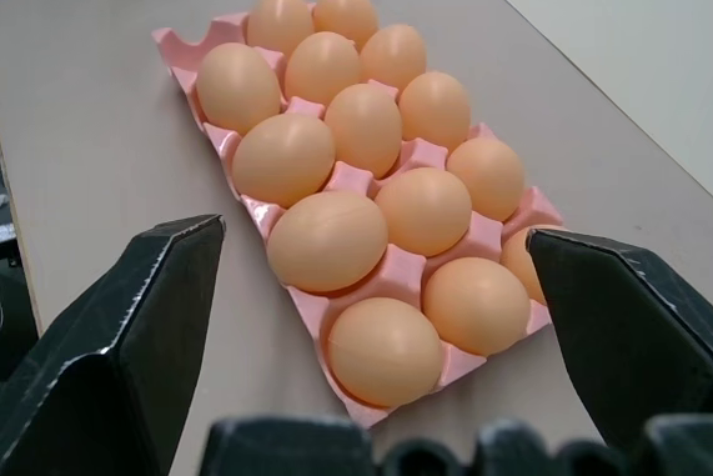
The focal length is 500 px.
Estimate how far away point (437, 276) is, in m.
0.201
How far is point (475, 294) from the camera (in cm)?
18.8
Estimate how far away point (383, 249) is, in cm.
19.6
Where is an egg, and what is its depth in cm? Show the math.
Location: (383, 345)
Edges: (358, 302), (408, 401)
Size in the image = √((408 − 358)² + (401 − 302)²) = 111 px
True size ≈ 3.9 cm
Distance = focal length × true size / size in the image = 500 × 3.9 / 111 = 17.6 cm
